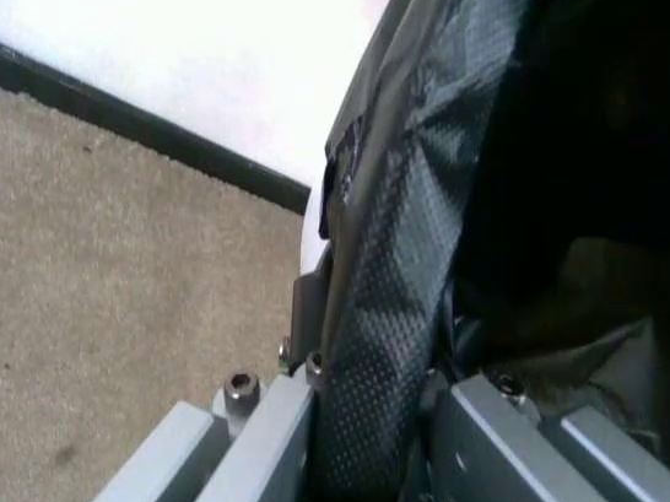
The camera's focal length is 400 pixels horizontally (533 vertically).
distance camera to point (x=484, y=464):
8 centimeters.
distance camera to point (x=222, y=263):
57 centimeters.
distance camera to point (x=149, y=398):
46 centimeters.
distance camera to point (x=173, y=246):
53 centimeters.
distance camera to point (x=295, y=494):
8 centimeters.
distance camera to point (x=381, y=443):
8 centimeters.
